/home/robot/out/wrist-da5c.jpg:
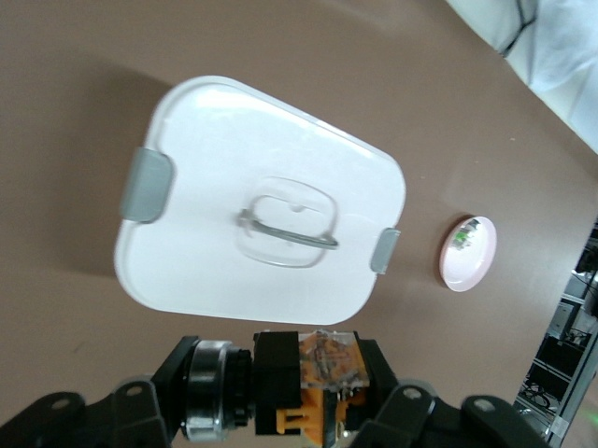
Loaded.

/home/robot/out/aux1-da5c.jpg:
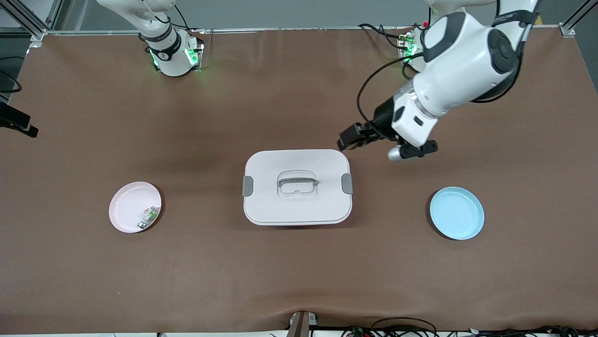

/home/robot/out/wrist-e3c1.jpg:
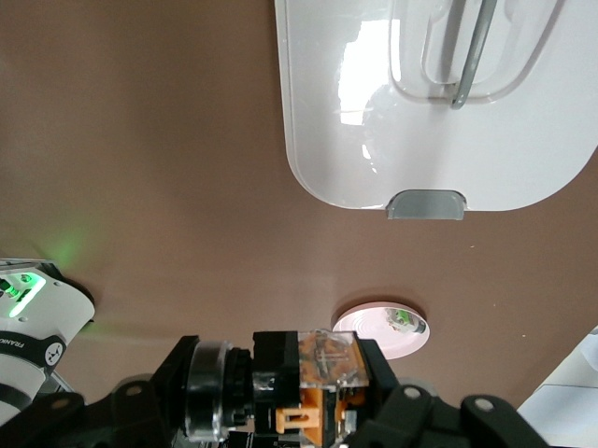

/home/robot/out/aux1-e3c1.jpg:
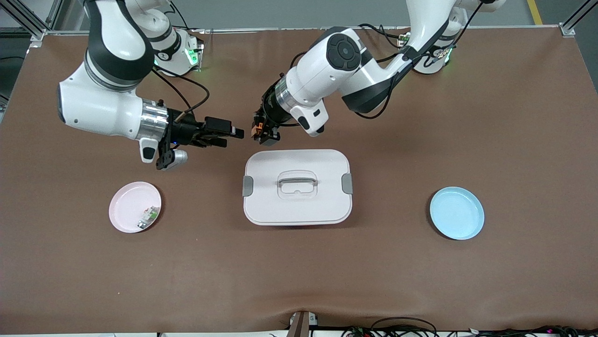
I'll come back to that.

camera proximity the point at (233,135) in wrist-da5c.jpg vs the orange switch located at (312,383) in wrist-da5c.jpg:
The orange switch located at (312,383) in wrist-da5c.jpg
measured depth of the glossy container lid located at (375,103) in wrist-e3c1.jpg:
26 cm
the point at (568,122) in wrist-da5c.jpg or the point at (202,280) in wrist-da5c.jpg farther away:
The point at (568,122) in wrist-da5c.jpg
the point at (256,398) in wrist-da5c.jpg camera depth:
12 cm
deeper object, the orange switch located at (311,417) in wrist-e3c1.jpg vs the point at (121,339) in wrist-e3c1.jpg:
The point at (121,339) in wrist-e3c1.jpg
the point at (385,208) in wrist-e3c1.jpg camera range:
32 cm
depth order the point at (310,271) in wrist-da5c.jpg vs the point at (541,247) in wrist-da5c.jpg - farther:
The point at (541,247) in wrist-da5c.jpg
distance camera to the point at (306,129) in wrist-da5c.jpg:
39 cm
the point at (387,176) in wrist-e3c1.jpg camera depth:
29 cm
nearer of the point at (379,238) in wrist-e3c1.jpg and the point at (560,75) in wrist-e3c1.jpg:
The point at (560,75) in wrist-e3c1.jpg
